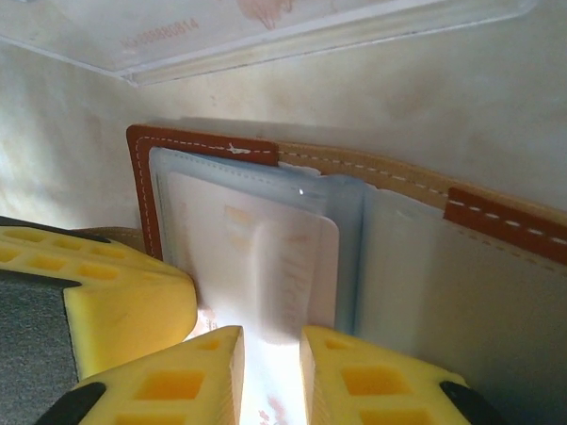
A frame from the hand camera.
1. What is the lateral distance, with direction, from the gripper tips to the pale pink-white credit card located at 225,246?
left 0.014 m
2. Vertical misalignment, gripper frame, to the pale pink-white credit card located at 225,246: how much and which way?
up 0.013 m
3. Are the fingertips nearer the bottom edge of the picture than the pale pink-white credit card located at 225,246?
yes
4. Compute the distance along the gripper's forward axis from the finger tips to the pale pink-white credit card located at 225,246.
0.024 m
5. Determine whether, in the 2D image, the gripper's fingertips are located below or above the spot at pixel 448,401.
above
